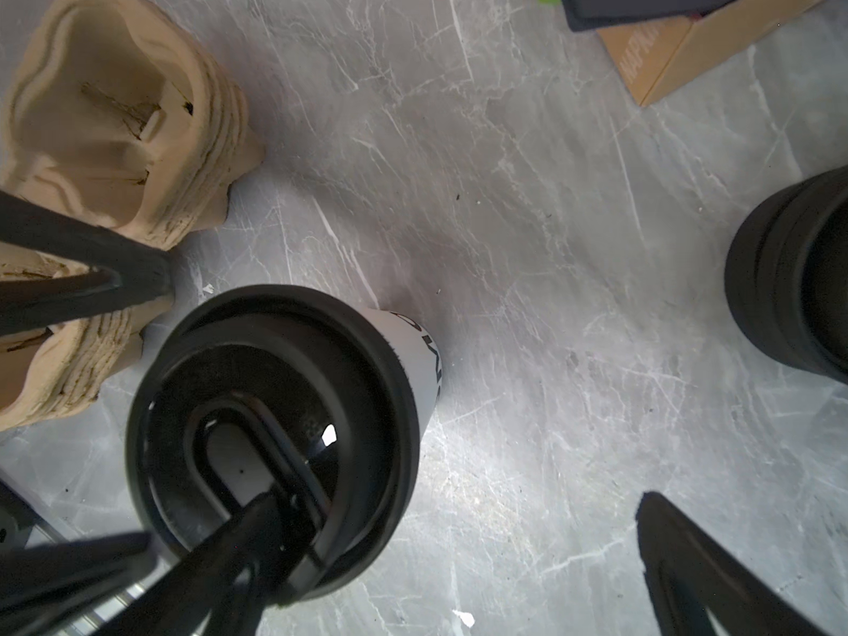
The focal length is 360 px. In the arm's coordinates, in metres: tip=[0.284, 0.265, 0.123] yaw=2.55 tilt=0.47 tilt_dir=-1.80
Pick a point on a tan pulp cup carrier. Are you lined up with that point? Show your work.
Tan pulp cup carrier: pixel (128, 141)
Going straight down, the gripper lands at: (490, 393)
Error right in the picture ≈ -0.211 m
Error up in the picture ≈ 0.138 m
Picture right, in the arm's axes = (cos(yaw), sin(yaw)) = (cos(2.55), sin(2.55)) = (-0.830, 0.558)
Picture up, in the arm's axes = (-sin(yaw), cos(yaw)) = (-0.558, -0.830)
Move = error right × picture right + error up × picture up = -0.211 × (-0.830, 0.558) + 0.138 × (-0.558, -0.830) = (0.098, -0.232) m
New position = tip + move = (0.284, 0.265) + (0.098, -0.232) = (0.382, 0.033) m
Distance to move = √(0.098² + (-0.232)²) = 0.252 m
Lined up (within 0.02 m)? 0.252 ≥ 0.02, so no
